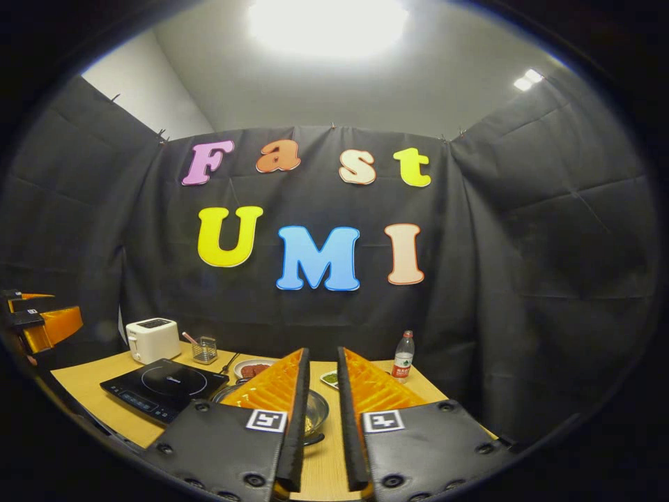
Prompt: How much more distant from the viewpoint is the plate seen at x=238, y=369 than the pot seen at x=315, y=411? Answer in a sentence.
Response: The depth of the plate seen at x=238, y=369 minus the depth of the pot seen at x=315, y=411 comes out to 20.5 cm.

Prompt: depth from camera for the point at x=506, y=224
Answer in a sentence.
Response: The camera sees the point at x=506, y=224 at a depth of 73.3 cm.

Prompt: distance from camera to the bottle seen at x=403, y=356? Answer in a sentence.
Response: The camera depth at the bottle seen at x=403, y=356 is 62.3 cm.

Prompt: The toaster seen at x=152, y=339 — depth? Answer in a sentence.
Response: Along the camera's viewing axis, the toaster seen at x=152, y=339 is 50.4 cm out.

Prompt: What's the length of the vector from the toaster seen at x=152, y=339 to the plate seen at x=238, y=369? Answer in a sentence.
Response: The distance separating the toaster seen at x=152, y=339 and the plate seen at x=238, y=369 is roughly 32.9 cm.

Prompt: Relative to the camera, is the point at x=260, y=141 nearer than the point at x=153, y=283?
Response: no

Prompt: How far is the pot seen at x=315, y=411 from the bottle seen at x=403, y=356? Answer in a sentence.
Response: The vector from the pot seen at x=315, y=411 to the bottle seen at x=403, y=356 has a length of 34.3 cm.

